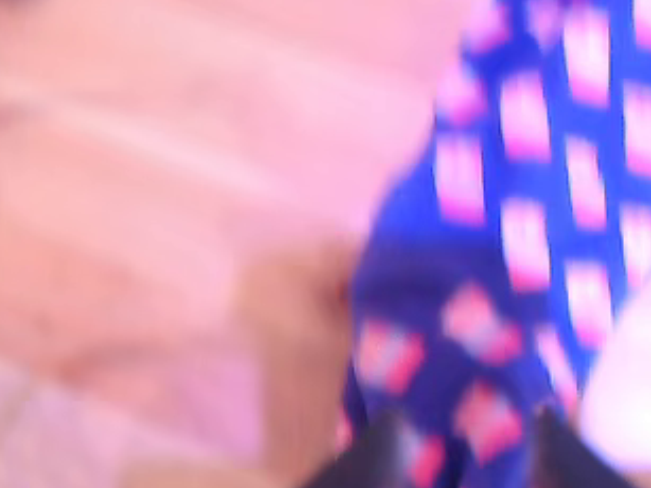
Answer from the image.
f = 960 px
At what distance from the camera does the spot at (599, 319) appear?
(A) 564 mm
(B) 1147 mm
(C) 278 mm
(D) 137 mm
C
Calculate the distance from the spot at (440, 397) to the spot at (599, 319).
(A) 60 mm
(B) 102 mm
A
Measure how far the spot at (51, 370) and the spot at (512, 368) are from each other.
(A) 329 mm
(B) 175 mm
B
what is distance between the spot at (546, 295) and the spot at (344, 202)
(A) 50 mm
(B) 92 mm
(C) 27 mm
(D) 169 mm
B
